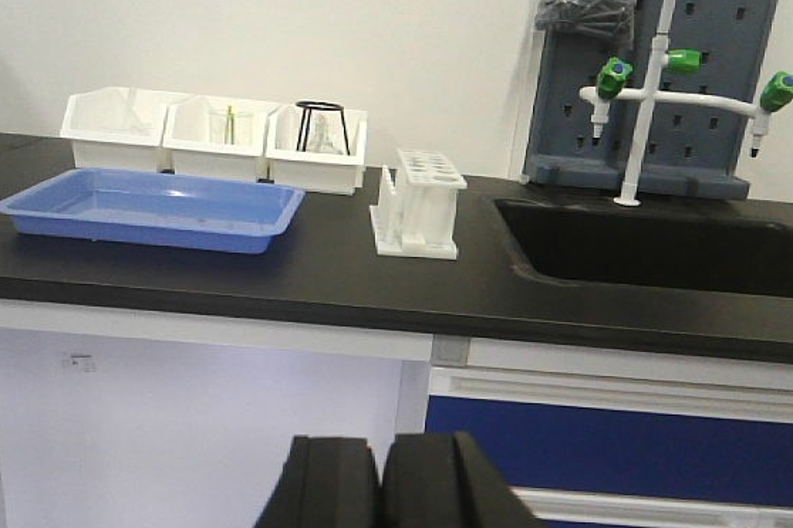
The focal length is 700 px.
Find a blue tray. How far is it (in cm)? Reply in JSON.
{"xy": [121, 206], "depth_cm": 98.7}
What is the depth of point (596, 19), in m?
1.207
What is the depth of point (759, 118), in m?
1.044
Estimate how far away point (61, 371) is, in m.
1.136
